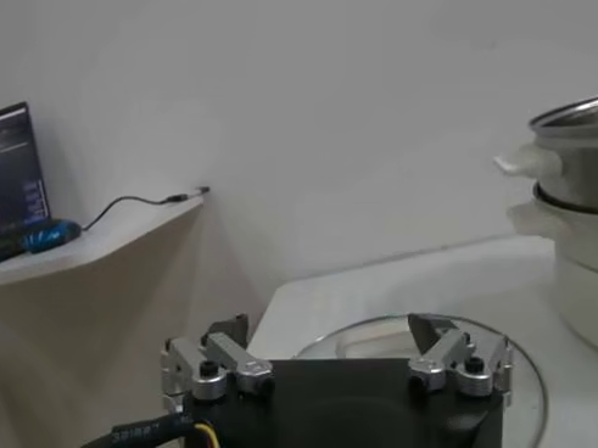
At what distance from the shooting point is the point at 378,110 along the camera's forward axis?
685 mm

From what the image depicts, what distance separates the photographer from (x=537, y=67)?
0.62 meters

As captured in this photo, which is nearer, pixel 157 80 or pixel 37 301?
pixel 157 80

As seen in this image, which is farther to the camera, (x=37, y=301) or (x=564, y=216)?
(x=37, y=301)

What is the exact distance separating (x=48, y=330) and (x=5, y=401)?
10.66 inches

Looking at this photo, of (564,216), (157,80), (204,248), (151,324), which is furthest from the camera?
(151,324)

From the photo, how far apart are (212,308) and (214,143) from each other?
1.117ft

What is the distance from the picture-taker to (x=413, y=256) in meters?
0.73

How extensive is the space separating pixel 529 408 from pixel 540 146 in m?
0.23

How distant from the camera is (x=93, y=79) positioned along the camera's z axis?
2.514 feet

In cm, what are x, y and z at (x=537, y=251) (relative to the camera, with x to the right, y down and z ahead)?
(36.5, 4.2, 60.2)

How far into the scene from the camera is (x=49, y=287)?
0.91 metres

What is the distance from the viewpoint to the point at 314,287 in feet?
2.33

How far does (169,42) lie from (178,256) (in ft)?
1.33

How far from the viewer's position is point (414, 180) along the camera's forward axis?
0.70 m

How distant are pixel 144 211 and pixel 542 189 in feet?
1.91

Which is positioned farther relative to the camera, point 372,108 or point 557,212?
point 372,108

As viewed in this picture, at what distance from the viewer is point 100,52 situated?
0.75 meters

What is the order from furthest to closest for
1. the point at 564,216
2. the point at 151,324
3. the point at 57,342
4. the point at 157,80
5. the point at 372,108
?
the point at 57,342, the point at 151,324, the point at 157,80, the point at 372,108, the point at 564,216

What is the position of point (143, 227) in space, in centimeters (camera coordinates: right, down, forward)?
(-22.0, 0.4, 56.9)

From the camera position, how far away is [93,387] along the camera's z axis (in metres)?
0.96

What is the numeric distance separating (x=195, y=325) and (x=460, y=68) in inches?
27.89

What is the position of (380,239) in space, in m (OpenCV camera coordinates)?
(0.151, 0.028, 0.740)
